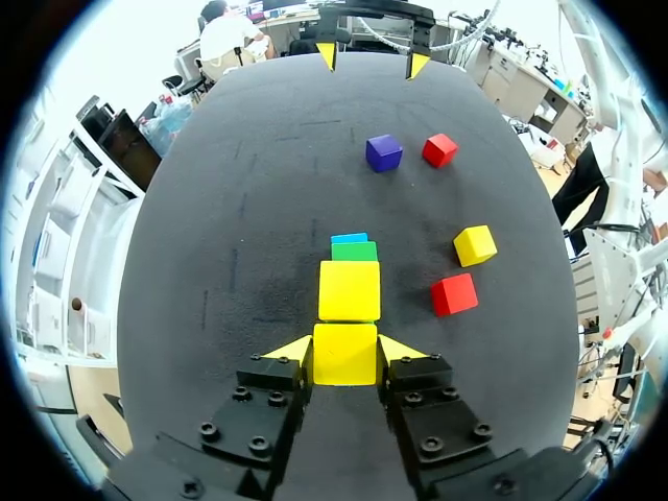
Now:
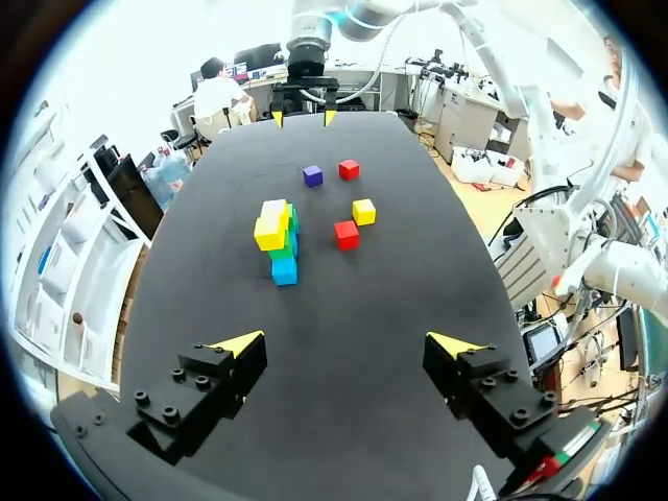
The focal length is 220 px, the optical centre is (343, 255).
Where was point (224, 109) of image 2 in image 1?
[236, 48]
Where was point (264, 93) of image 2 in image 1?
[283, 32]
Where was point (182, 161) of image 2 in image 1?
[186, 107]
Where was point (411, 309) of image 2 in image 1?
[504, 396]
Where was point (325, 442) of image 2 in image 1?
out of view
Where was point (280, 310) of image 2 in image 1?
[342, 412]
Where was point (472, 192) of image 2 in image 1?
hidden
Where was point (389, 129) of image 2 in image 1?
[467, 91]
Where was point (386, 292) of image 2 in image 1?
[486, 378]
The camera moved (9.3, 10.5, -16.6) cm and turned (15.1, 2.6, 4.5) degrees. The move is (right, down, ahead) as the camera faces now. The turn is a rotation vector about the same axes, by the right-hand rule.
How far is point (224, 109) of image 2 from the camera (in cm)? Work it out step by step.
In image 1: (236, 48)
Lens distortion: too large to triangulate
Estimated depth ≈ 139.1 cm
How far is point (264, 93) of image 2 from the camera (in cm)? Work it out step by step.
In image 1: (283, 32)
Lens distortion: too large to triangulate
Estimated depth ≈ 216.9 cm
